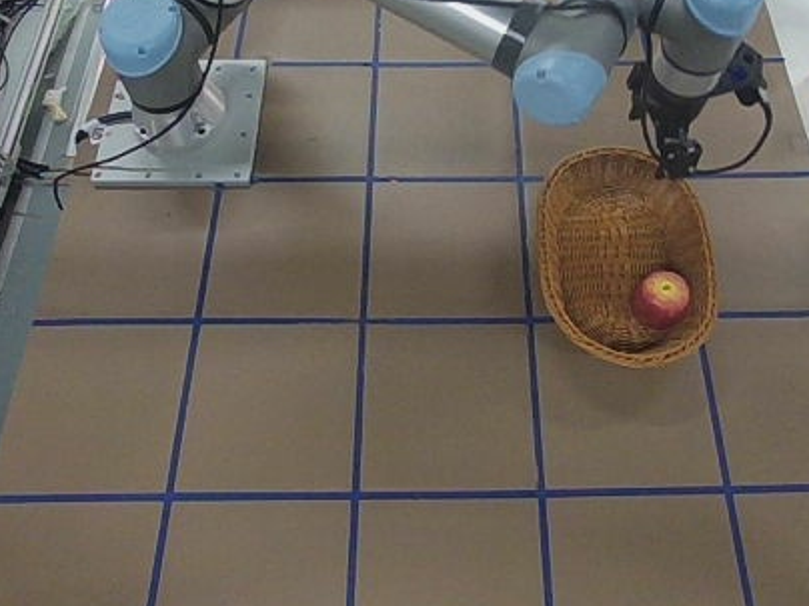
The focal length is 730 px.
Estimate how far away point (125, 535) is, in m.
0.93
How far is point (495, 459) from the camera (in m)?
0.97
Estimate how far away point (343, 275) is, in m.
1.10
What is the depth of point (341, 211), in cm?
115.2
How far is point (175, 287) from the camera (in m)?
1.09
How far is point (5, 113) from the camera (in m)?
2.07
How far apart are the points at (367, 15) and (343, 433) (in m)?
0.76
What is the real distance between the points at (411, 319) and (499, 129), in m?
0.37
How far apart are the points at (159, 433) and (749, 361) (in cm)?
81.6
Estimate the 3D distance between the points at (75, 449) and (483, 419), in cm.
54.6
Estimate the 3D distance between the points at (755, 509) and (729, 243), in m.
0.38
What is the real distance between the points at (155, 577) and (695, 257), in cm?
82.4
